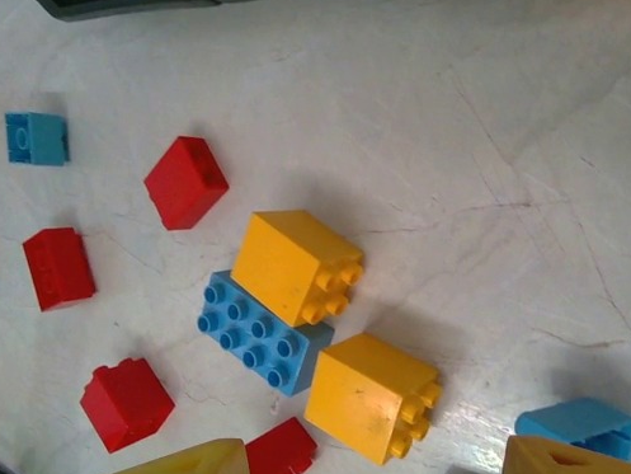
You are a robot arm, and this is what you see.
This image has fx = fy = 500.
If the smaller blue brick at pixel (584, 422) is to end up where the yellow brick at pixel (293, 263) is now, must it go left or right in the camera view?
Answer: left
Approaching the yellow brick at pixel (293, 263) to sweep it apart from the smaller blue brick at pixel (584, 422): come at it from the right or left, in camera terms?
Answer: right
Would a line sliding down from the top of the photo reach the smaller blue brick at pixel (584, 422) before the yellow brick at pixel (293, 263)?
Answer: no
